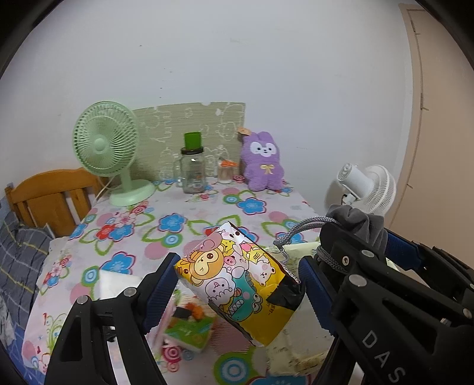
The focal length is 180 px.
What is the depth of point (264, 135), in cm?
62.1
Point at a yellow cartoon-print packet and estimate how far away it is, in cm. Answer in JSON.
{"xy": [237, 278], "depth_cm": 9.6}
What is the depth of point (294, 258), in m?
0.231
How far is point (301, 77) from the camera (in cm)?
54.5
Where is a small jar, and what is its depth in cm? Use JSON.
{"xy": [226, 173], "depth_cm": 61.8}
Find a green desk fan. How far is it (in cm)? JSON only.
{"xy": [109, 154], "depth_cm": 36.9}
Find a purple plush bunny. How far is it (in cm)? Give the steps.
Location: (262, 161)
Opposite edges: (240, 161), (279, 159)
Span in pixels = sqrt((279 - 240)**2 + (161 - 159)**2) = 39 px
Real span ~ 13.6 cm
Distance = focal length * real span / span in pixels = 180 * 13.6 / 39 = 62.8 cm
